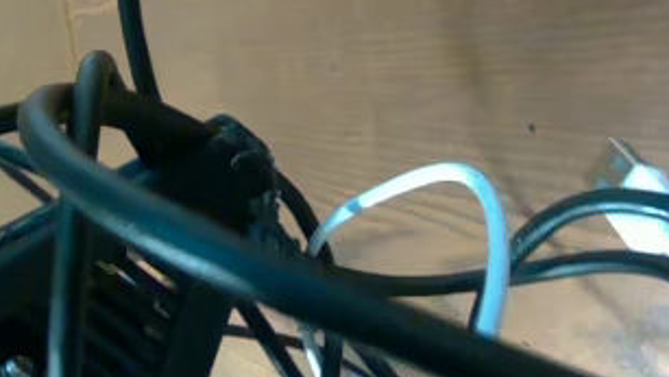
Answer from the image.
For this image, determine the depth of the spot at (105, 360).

13.3 centimeters.

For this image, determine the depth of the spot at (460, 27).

34.9 centimeters.

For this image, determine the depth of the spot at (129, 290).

13.6 centimeters.

